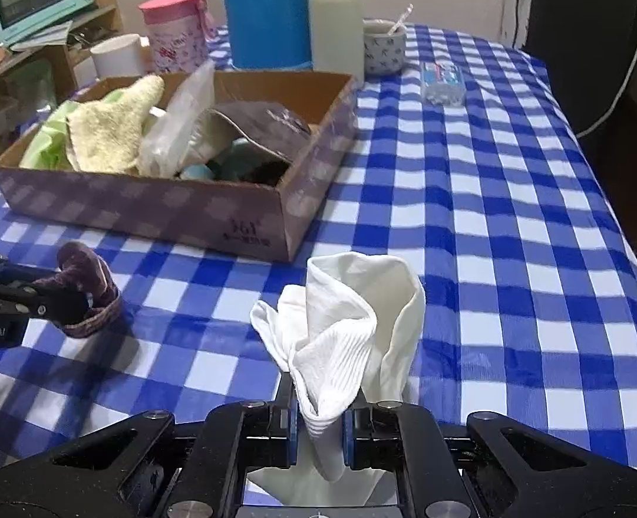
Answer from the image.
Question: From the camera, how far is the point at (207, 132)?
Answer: The point at (207, 132) sits about 34.7 cm away.

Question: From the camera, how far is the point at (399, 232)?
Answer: The point at (399, 232) sits about 34.5 cm away.

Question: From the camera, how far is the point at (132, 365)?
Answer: The point at (132, 365) sits about 26.6 cm away.

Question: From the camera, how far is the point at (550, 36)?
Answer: The point at (550, 36) sits about 78.6 cm away.

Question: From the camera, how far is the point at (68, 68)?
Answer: The point at (68, 68) sits about 107.0 cm away.

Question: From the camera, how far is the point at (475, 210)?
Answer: The point at (475, 210) sits about 36.1 cm away.

